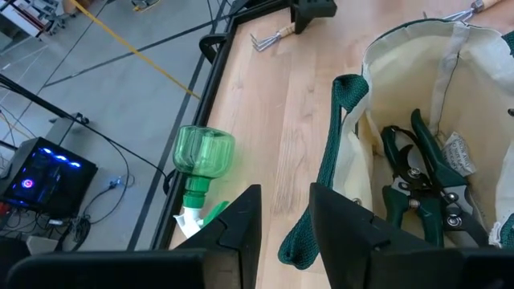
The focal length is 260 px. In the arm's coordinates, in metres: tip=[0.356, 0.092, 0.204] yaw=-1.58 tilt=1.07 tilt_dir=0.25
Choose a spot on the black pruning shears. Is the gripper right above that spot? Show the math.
Black pruning shears: at (426, 181)
Spot straight below the gripper: (358, 281)
Error right in the picture ≈ 0.085 m
Error up in the picture ≈ 0.074 m
Picture right, in the arm's axes = (cos(yaw), sin(yaw)) = (cos(-1.58), sin(-1.58)) = (-0.009, -1.000)
Picture up, in the arm's axes = (-sin(yaw), cos(yaw)) = (1.000, -0.009)
Move = error right * picture right + error up * picture up = 0.085 * (-0.009, -1.000) + 0.074 * (1.000, -0.009) = (0.073, -0.086) m
New position = tip + move = (0.356, 0.092) + (0.073, -0.086) = (0.429, 0.006) m
Distance to move = sqrt(0.073^2 + (-0.086)^2) = 0.113 m
Lined up (within 0.02 m)? 0.113 >= 0.02, so no
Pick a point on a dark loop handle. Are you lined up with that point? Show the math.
Dark loop handle: at (328, 160)
Spot straight below the gripper: (358, 281)
Error right in the picture ≈ 0.014 m (measured in the arm's xy plane; from this camera angle, the point appears left of the landing spot)
Error up in the picture ≈ 0.048 m
Picture right, in the arm's axes = (cos(yaw), sin(yaw)) = (cos(-1.58), sin(-1.58)) = (-0.009, -1.000)
Picture up, in the arm's axes = (-sin(yaw), cos(yaw)) = (1.000, -0.009)
Move = error right * picture right + error up * picture up = 0.014 * (-0.009, -1.000) + 0.048 * (1.000, -0.009) = (0.048, -0.014) m
New position = tip + move = (0.356, 0.092) + (0.048, -0.014) = (0.404, 0.078) m
Distance to move = sqrt(0.048^2 + (-0.014)^2) = 0.050 m
Lined up (within 0.02 m)? 0.050 >= 0.02, so no
